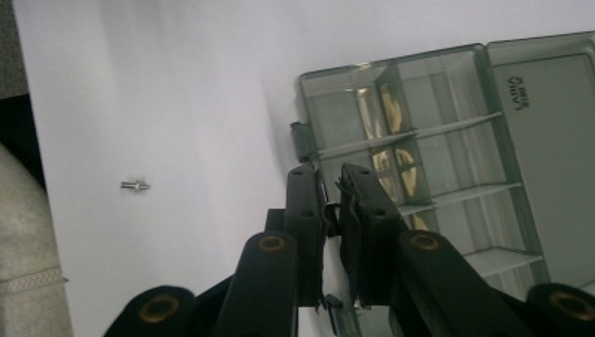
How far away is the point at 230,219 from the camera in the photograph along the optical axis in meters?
0.226

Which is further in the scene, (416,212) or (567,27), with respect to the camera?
(567,27)

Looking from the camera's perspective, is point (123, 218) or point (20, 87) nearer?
point (123, 218)

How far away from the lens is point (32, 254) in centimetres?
24.2

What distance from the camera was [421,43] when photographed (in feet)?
0.841

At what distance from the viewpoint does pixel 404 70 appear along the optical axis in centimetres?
25.1

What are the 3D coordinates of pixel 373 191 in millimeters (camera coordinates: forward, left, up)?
(90, -21, -6)

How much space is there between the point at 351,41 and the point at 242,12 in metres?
0.084

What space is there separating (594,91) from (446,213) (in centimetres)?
16.5

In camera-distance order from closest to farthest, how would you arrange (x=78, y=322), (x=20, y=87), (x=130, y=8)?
(x=78, y=322) → (x=130, y=8) → (x=20, y=87)

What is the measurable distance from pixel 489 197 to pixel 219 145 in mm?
208

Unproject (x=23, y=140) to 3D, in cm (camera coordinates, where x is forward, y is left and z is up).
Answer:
(29.3, 24.9, 2.5)

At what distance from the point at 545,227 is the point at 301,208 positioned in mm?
255

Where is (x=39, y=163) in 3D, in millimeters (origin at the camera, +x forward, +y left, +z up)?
(284, 227, 5)

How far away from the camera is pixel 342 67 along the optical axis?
0.668 ft

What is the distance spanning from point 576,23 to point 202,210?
1.133 ft

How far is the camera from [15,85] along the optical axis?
0.805 m

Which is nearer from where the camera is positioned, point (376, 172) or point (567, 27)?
point (376, 172)

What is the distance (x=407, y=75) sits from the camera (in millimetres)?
251

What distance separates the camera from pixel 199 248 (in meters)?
0.221

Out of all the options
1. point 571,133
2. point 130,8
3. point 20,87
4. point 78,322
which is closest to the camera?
point 78,322

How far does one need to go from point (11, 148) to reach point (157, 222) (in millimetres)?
184

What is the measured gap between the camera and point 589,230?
252mm
